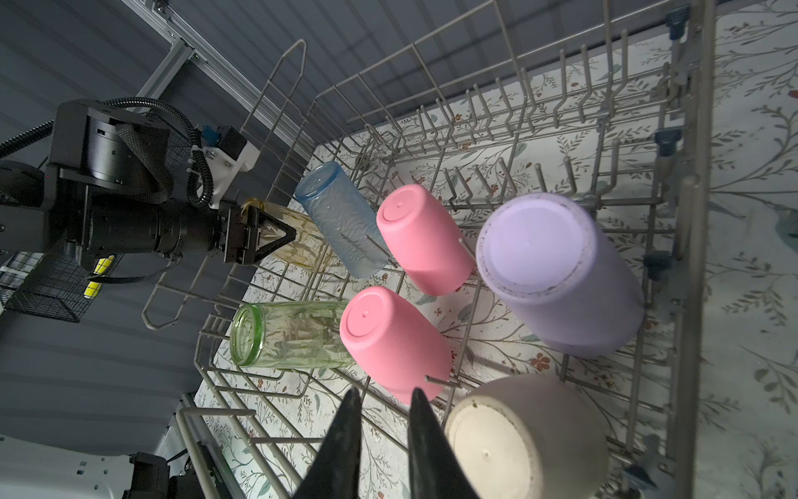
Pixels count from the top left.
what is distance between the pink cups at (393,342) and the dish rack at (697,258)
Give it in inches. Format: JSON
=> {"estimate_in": 7.2}
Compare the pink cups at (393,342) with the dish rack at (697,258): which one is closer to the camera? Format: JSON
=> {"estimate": "dish rack"}
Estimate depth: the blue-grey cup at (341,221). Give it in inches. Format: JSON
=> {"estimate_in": 13.9}
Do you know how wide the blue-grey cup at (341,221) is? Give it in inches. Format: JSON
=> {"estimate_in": 2.8}
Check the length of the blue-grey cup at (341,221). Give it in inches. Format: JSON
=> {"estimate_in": 6.0}
